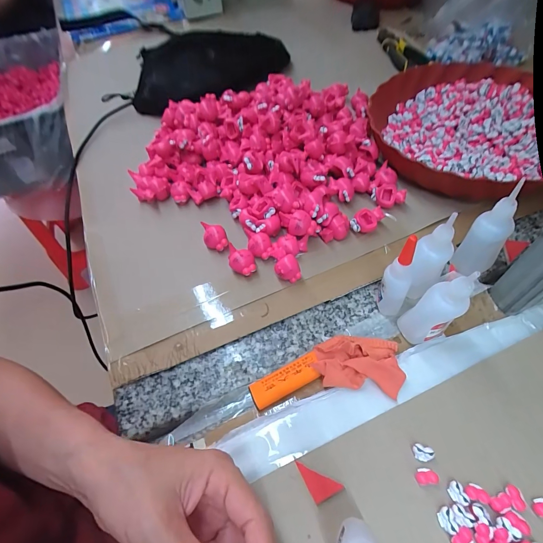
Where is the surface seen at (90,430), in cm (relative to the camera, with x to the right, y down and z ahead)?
(-12.1, 10.7, 21.4)

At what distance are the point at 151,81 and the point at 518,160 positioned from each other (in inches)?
21.19

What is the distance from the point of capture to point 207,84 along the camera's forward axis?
0.547 m

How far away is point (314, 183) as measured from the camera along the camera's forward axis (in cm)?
36.6

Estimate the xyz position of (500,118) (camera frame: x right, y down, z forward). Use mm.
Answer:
(289, -191, 407)

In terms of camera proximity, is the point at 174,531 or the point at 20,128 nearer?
the point at 174,531

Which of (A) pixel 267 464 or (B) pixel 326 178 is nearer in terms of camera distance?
(A) pixel 267 464

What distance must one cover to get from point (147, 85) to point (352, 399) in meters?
0.580

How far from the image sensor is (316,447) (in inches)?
9.39

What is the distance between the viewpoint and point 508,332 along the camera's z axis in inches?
11.09

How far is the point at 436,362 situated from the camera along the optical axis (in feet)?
0.884

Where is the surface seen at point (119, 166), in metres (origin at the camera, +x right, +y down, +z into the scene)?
(-0.256, -0.176, 0.561)

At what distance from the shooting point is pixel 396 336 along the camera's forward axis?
28.7 cm

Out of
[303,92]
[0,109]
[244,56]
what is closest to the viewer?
[303,92]

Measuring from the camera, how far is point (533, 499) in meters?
0.207

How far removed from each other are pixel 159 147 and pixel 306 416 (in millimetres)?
353

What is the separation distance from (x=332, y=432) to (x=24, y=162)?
3.092 feet

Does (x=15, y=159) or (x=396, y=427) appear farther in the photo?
(x=15, y=159)

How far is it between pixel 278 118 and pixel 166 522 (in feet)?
1.385

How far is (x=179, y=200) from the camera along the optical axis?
0.397 metres

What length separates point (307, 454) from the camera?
0.774 ft

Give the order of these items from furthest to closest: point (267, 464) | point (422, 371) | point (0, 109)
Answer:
point (0, 109), point (422, 371), point (267, 464)
